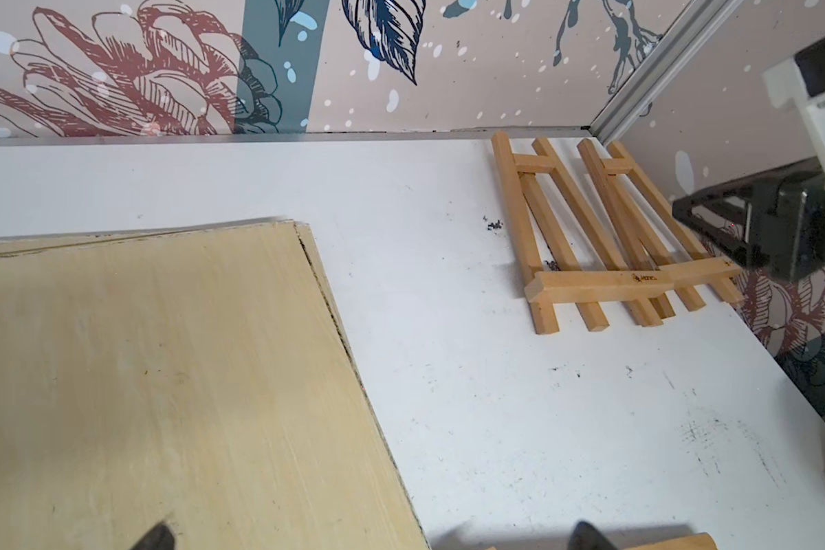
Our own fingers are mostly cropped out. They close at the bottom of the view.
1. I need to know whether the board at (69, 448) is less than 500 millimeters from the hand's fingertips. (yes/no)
yes
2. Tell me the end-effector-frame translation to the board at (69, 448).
left 174 millimeters, down 115 millimeters and forward 137 millimeters
